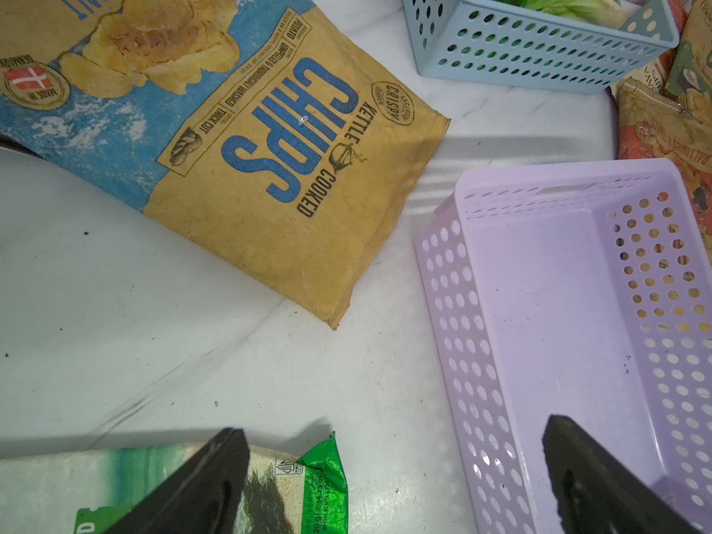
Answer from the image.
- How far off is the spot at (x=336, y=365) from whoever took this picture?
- 21.9 centimetres
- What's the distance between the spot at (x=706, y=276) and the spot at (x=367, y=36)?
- 36.0 centimetres
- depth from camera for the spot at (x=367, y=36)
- 27.6 centimetres
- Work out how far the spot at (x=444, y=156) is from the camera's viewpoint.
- 27.8 centimetres
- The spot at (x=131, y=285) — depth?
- 19.3 centimetres
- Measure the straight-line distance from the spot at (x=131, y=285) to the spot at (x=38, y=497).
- 10.7 centimetres
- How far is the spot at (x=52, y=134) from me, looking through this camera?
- 17.8 centimetres
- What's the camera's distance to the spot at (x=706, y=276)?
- 23.7 centimetres
